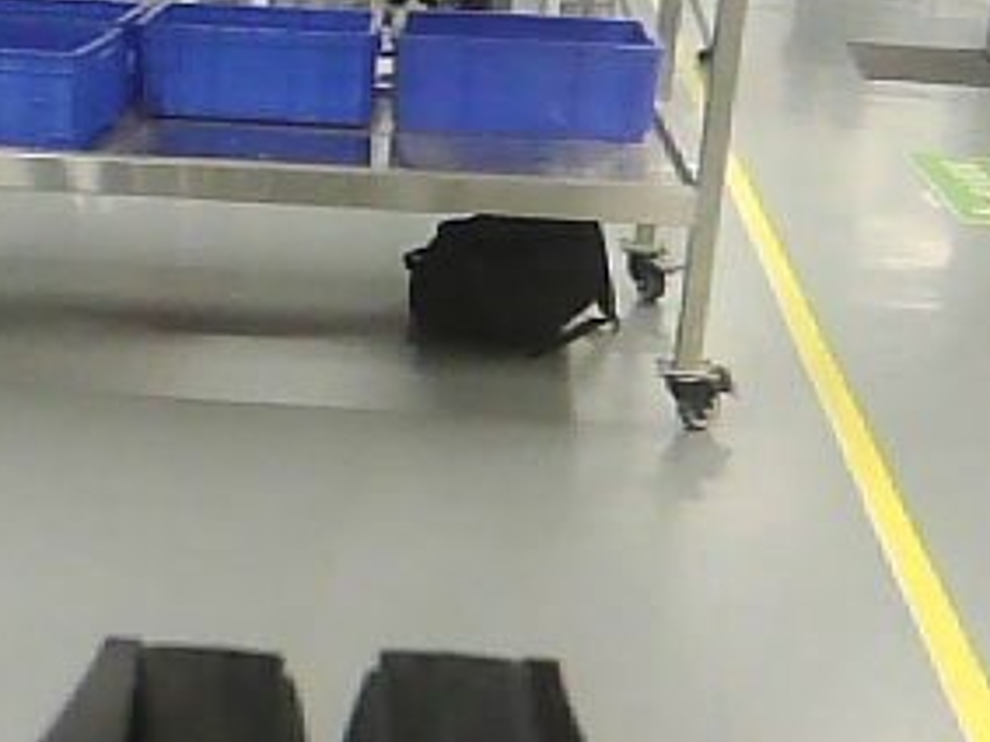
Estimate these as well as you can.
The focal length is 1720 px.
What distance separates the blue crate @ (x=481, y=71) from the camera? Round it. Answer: about 9 feet
